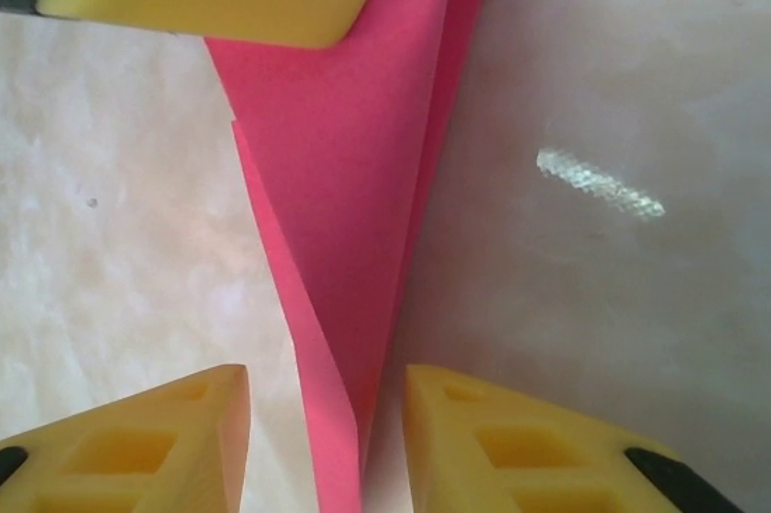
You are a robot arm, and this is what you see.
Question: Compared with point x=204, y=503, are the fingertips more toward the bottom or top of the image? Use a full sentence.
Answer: The fingertips are closer to the top edge than point x=204, y=503.

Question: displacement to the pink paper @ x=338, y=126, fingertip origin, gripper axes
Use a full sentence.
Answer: Your fingertips get to the pink paper if you move the hand 0.002 meters to the right, 0.044 meters up and 0.010 meters forward.

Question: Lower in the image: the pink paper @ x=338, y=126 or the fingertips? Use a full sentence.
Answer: The fingertips are lower in the image.

